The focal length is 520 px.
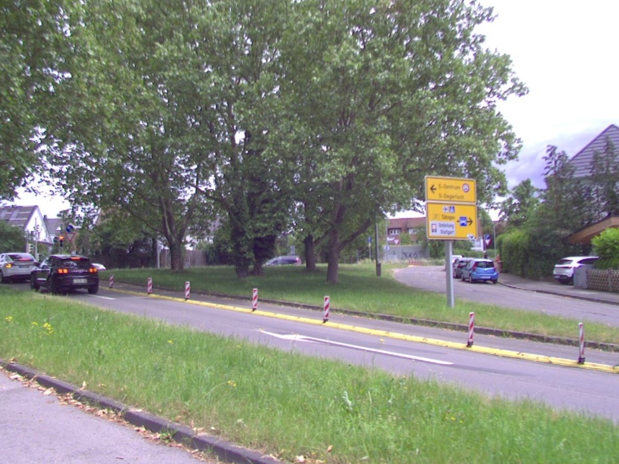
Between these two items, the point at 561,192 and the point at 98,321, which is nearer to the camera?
the point at 98,321

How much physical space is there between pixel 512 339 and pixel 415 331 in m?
2.15

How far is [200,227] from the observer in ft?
139

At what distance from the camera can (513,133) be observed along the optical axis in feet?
86.6

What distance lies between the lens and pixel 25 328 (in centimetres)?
857

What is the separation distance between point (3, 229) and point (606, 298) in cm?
6046

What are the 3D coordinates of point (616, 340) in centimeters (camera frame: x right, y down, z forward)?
(618, 215, 1110)

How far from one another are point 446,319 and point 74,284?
14.6 meters

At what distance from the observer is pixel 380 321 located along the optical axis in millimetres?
14655

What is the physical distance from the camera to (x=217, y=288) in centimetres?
2268

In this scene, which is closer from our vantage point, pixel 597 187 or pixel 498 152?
pixel 498 152

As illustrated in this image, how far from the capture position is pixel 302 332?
1182 cm

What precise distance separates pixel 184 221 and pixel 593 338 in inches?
1129

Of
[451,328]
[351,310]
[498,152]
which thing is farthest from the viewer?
[498,152]

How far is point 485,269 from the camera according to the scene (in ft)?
115

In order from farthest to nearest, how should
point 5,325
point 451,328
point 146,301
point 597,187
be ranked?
point 597,187 → point 146,301 → point 451,328 → point 5,325

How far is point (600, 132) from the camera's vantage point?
133 ft

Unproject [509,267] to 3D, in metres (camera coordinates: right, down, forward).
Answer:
(15.52, 2.73, 42.44)

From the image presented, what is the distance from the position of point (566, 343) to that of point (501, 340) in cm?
126

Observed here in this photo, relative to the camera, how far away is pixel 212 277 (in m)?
33.0

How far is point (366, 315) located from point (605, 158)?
26.5 meters

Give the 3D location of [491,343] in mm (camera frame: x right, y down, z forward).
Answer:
(3809, 2289, 11306)

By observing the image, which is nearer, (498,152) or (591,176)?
(498,152)
